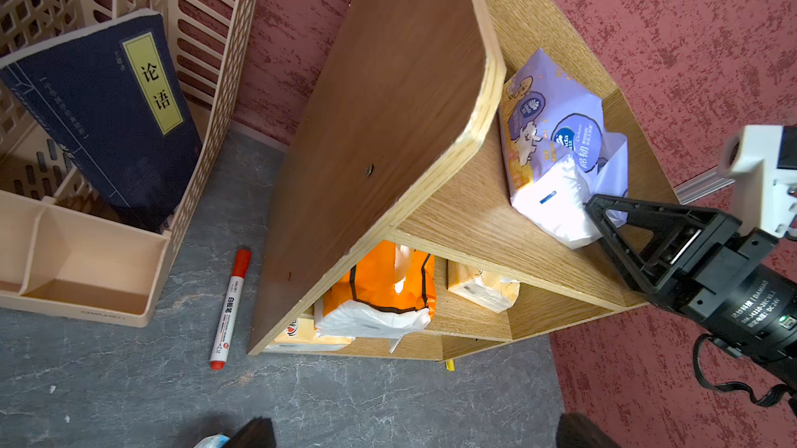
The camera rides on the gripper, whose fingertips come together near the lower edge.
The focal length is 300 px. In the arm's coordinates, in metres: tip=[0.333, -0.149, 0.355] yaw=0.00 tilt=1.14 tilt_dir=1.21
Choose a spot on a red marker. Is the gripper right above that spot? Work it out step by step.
Red marker: pixel (229, 310)
Going straight down, the gripper lands at: (228, 447)
Error right in the image ≈ -0.041 m
Error up in the image ≈ 0.137 m
Image right, in the arm's axes = (cos(yaw), sin(yaw)) = (cos(0.00), sin(0.00)) = (1.000, 0.000)
Image up, in the arm's axes = (-sin(yaw), cos(yaw)) = (0.000, 1.000)
Move = error right × image right + error up × image up = -0.041 × (1.000, 0.000) + 0.137 × (0.000, 1.000) = (-0.041, 0.137) m
New position = tip + move = (0.333, -0.149) + (-0.041, 0.137) = (0.292, -0.012) m
Length of the move = √((-0.041)² + 0.137²) = 0.143 m
Lined up (within 0.02 m)? 0.143 ≥ 0.02, so no
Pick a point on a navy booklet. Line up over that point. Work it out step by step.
Navy booklet: pixel (110, 112)
Going straight down, the gripper lands at: (228, 447)
Error right in the image ≈ -0.190 m
Error up in the image ≈ 0.248 m
Image right, in the arm's axes = (cos(yaw), sin(yaw)) = (cos(0.00), sin(0.00)) = (1.000, 0.000)
Image up, in the arm's axes = (-sin(yaw), cos(yaw)) = (0.000, 1.000)
Move = error right × image right + error up × image up = -0.190 × (1.000, 0.000) + 0.248 × (0.000, 1.000) = (-0.190, 0.248) m
New position = tip + move = (0.333, -0.149) + (-0.190, 0.248) = (0.143, 0.099) m
Length of the move = √((-0.190)² + 0.248²) = 0.312 m
Lined up before moving (within 0.02 m)? 0.312 ≥ 0.02, so no
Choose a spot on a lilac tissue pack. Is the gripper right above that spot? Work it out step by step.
Lilac tissue pack: pixel (552, 140)
Going straight down, the gripper lands at: (228, 447)
Error right in the image ≈ 0.110 m
Error up in the image ≈ 0.187 m
Image right, in the arm's axes = (cos(yaw), sin(yaw)) = (cos(0.00), sin(0.00)) = (1.000, 0.000)
Image up, in the arm's axes = (-sin(yaw), cos(yaw)) = (0.000, 1.000)
Move = error right × image right + error up × image up = 0.110 × (1.000, 0.000) + 0.187 × (0.000, 1.000) = (0.110, 0.187) m
New position = tip + move = (0.333, -0.149) + (0.110, 0.187) = (0.443, 0.038) m
Length of the move = √(0.110² + 0.187²) = 0.217 m
Lined up (within 0.02 m)? 0.217 ≥ 0.02, so no
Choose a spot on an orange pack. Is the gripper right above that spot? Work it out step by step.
Orange pack: pixel (386, 282)
Going straight down, the gripper lands at: (228, 447)
Error right in the image ≈ 0.046 m
Error up in the image ≈ 0.107 m
Image right, in the arm's axes = (cos(yaw), sin(yaw)) = (cos(0.00), sin(0.00)) = (1.000, 0.000)
Image up, in the arm's axes = (-sin(yaw), cos(yaw)) = (0.000, 1.000)
Move = error right × image right + error up × image up = 0.046 × (1.000, 0.000) + 0.107 × (0.000, 1.000) = (0.046, 0.107) m
New position = tip + move = (0.333, -0.149) + (0.046, 0.107) = (0.379, -0.042) m
Length of the move = √(0.046² + 0.107²) = 0.116 m
Lined up (within 0.02 m)? 0.116 ≥ 0.02, so no
